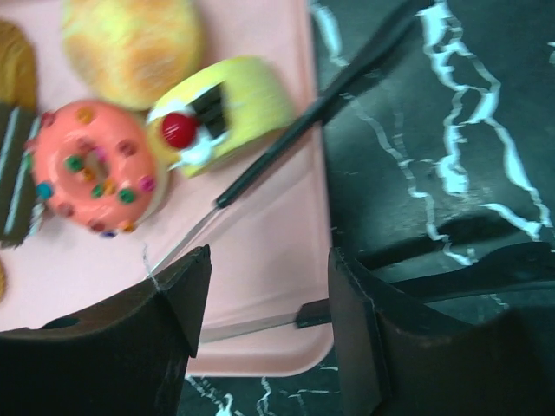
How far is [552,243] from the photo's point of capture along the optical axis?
0.179 meters

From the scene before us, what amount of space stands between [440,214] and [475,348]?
0.157 meters

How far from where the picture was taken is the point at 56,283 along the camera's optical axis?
235 millimetres

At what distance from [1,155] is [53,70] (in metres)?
0.054

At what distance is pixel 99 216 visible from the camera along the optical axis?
0.189m

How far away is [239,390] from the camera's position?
228 mm

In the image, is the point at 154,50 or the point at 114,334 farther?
the point at 154,50

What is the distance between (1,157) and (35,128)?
2.2cm

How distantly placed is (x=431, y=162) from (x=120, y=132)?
15.1cm

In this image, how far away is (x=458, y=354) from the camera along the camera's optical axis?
46 mm

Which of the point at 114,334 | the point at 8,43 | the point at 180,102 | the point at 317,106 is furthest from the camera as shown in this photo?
the point at 8,43

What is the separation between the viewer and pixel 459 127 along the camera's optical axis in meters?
0.178

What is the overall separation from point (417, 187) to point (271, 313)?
4.08 inches

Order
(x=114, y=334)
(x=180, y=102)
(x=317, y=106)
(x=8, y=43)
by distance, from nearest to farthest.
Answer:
(x=114, y=334) < (x=180, y=102) < (x=317, y=106) < (x=8, y=43)

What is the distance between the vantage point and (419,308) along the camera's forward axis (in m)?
0.082

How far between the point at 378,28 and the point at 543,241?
0.131 m

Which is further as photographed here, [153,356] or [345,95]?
[345,95]

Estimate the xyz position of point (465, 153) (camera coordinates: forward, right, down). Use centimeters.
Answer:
(18.0, 9.1, -2.6)

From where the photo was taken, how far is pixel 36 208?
0.205 meters

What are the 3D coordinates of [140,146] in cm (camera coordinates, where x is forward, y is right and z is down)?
(18.2, -6.6, -2.9)

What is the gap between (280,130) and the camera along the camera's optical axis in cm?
16.9

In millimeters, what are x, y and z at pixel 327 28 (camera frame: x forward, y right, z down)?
(181, 24, -87)

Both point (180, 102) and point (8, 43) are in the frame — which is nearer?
point (180, 102)
